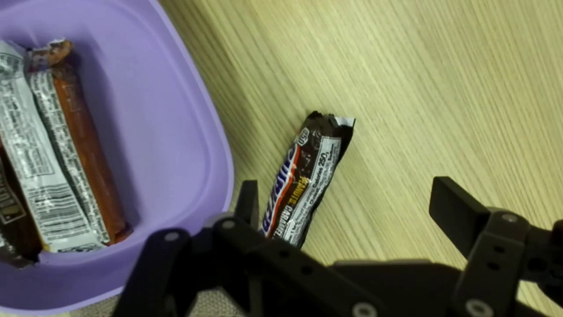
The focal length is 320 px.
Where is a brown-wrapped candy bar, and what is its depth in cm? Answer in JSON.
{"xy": [305, 180], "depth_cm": 19.9}
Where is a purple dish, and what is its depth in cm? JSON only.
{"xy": [158, 141], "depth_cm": 20.4}
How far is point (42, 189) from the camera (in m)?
0.175
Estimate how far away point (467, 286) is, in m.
0.074
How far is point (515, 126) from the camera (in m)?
0.228
